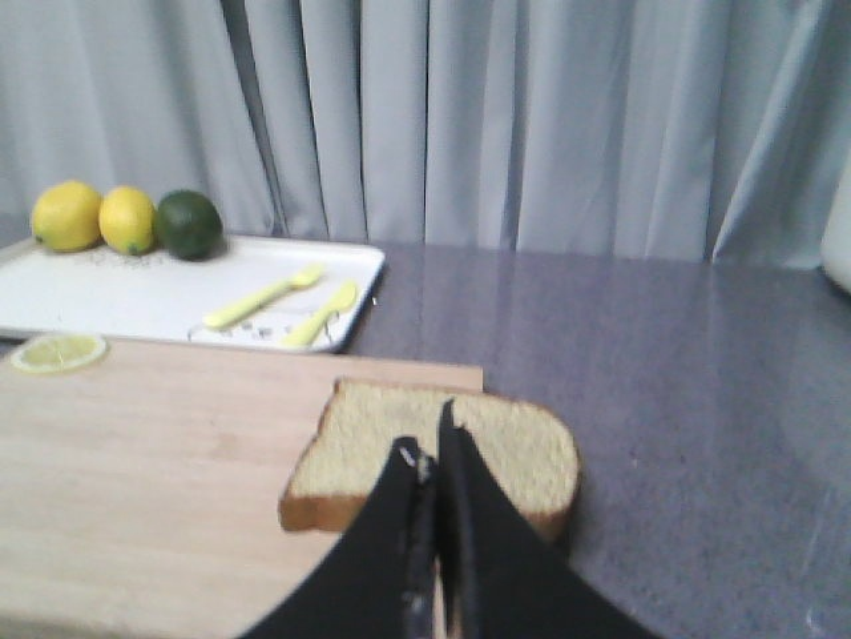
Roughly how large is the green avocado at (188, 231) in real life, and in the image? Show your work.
Physical size ≈ 7.2 cm
Endpoints: (188, 191), (188, 258)
Size in the image = 258 − 191 = 67 px
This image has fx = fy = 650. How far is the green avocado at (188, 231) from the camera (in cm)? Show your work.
Depth = focal length × physical size / size in the image = 650 × 7.2 / 67 = 69.9 cm
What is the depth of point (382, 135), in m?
0.764
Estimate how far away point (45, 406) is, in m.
0.398
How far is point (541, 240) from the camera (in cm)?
78.6
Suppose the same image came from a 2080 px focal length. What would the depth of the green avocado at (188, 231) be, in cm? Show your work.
Depth = focal length × physical size / size in the image = 2080 × 7.2 / 67 = 223.5 cm
